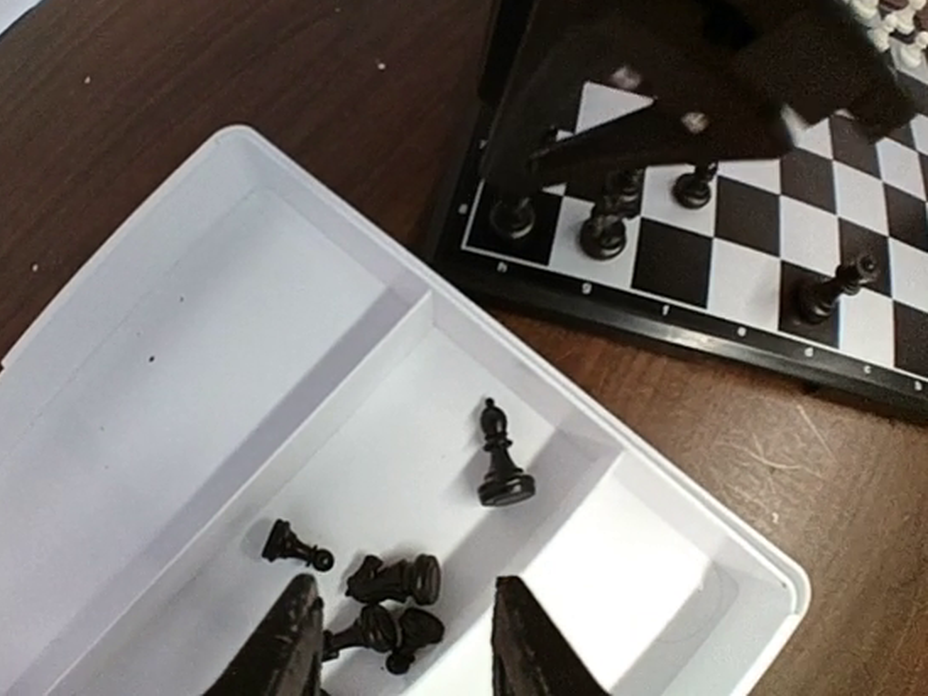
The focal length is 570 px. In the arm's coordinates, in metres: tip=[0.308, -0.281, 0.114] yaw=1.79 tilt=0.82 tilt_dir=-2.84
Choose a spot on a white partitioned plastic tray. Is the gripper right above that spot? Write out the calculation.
White partitioned plastic tray: at (249, 365)
Going straight down, the gripper lands at: (430, 571)
Error right in the picture ≈ -0.071 m
Error up in the picture ≈ 0.074 m
Picture right, in the arm's axes = (cos(yaw), sin(yaw)) = (cos(1.79), sin(1.79)) = (-0.217, 0.976)
Picture up, in the arm's axes = (-sin(yaw), cos(yaw)) = (-0.976, -0.217)
Move = error right × picture right + error up × picture up = -0.071 × (-0.217, 0.976) + 0.074 × (-0.976, -0.217) = (-0.057, -0.085) m
Target = tip + move = (0.308, -0.281) + (-0.057, -0.085) = (0.251, -0.366) m
Length of the move = √((-0.057)² + (-0.085)²) = 0.102 m
Lined up (within 0.02 m)? 0.102 ≥ 0.02, so no
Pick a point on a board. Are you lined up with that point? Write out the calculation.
Board: at (704, 281)
Going straight down, the gripper lands at: (430, 571)
Error right in the picture ≈ 0.104 m
Error up in the picture ≈ 0.099 m
Picture right, in the arm's axes = (cos(yaw), sin(yaw)) = (cos(1.79), sin(1.79)) = (-0.217, 0.976)
Picture up, in the arm's axes = (-sin(yaw), cos(yaw)) = (-0.976, -0.217)
Move = error right × picture right + error up × picture up = 0.104 × (-0.217, 0.976) + 0.099 × (-0.976, -0.217) = (-0.119, 0.080) m
Target = tip + move = (0.308, -0.281) + (-0.119, 0.080) = (0.189, -0.201) m
Length of the move = √((-0.119)² + 0.080²) = 0.143 m
Lined up (within 0.02 m)? 0.143 ≥ 0.02, so no
